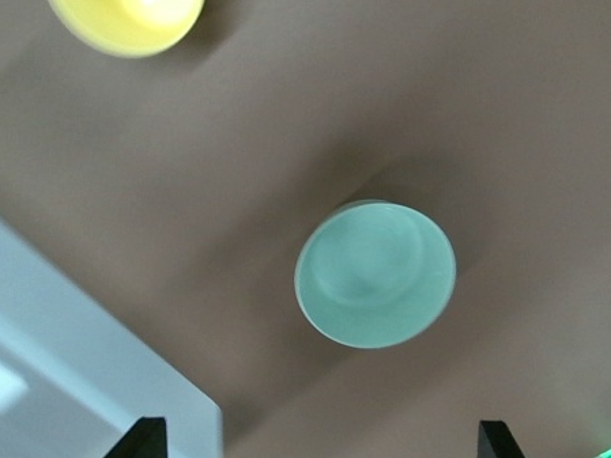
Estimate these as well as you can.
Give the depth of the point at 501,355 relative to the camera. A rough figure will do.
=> Maybe 48 cm.
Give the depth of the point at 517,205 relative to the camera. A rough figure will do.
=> Maybe 43 cm.
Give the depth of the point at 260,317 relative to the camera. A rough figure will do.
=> Maybe 45 cm.
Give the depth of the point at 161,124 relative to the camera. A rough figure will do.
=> Maybe 38 cm.
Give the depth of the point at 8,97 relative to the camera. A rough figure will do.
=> Maybe 37 cm.
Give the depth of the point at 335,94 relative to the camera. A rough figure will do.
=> Maybe 38 cm.
